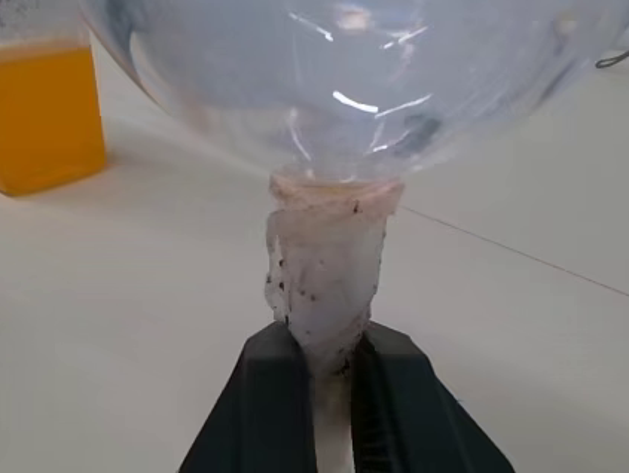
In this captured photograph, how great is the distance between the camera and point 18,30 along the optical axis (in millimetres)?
240

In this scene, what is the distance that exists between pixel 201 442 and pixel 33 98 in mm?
234

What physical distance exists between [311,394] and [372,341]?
11 mm

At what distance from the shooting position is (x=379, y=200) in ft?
0.26

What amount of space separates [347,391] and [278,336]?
0.01 m

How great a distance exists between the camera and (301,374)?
74 mm

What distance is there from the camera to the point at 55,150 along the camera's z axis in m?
0.27

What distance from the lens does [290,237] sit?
7.8cm

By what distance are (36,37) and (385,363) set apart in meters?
0.23

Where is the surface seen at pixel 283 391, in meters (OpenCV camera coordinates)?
(-0.004, 0.019, 0.070)

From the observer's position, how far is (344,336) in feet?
0.27

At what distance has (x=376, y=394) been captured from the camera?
7.2 centimetres

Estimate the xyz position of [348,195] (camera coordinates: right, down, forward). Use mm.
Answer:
(4, -5, 76)

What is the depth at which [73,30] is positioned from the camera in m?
0.26

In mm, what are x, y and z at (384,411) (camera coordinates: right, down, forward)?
(8, 21, 69)

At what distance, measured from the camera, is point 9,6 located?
0.768 feet
